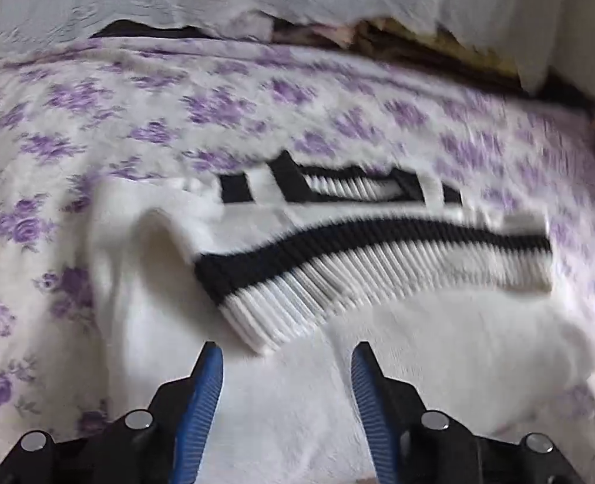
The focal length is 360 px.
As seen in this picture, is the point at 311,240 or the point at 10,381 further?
the point at 311,240

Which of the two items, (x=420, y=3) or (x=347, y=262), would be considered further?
(x=420, y=3)

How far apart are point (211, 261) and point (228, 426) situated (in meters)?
0.077

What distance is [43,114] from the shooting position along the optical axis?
0.911ft

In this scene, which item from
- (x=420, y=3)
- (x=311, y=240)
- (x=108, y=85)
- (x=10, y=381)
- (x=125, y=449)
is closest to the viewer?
(x=125, y=449)

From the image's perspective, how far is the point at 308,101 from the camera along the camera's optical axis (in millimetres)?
407

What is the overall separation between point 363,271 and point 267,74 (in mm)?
320

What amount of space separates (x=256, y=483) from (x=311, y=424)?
1.34 inches

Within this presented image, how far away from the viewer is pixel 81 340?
0.159 metres

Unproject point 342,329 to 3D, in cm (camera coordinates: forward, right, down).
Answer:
(17.2, 2.2, 4.3)

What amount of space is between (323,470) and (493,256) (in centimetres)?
18.0

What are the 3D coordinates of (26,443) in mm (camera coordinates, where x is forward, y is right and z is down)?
(56, -63, 46)

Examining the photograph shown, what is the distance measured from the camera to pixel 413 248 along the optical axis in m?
0.206

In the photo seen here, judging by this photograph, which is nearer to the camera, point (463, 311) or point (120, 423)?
point (120, 423)

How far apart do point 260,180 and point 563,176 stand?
1.812ft

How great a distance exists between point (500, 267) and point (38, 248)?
0.306 meters

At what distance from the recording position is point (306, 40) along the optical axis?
0.558 meters

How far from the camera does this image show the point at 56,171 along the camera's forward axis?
238mm

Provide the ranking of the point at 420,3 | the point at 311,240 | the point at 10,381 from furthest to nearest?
the point at 420,3 > the point at 311,240 > the point at 10,381

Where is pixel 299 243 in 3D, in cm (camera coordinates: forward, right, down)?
(19.3, 0.1, 0.1)

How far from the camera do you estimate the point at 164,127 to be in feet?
1.070

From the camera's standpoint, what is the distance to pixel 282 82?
408mm

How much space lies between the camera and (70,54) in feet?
1.260
